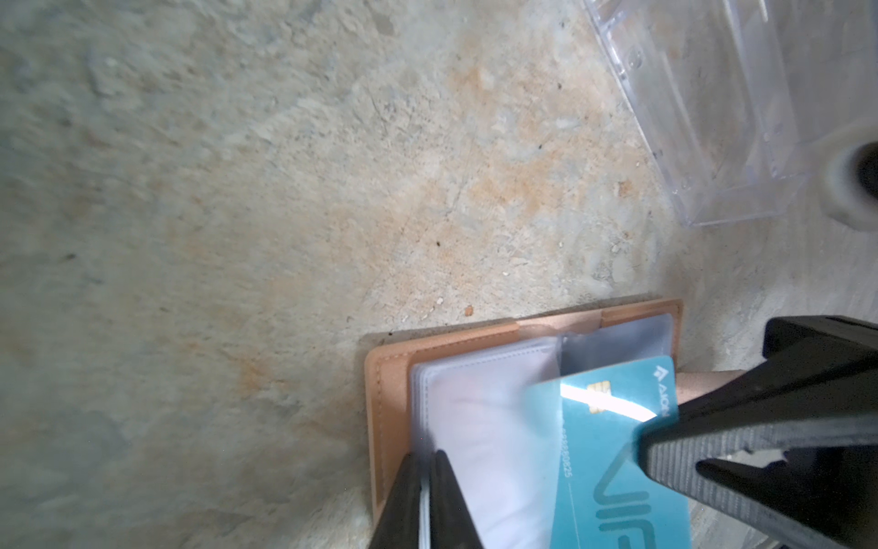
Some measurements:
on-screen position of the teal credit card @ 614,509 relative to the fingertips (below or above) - below
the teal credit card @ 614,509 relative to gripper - 8.2 centimeters to the right, then 4.7 centimeters down, then 1.5 centimeters forward
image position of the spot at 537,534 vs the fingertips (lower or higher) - lower
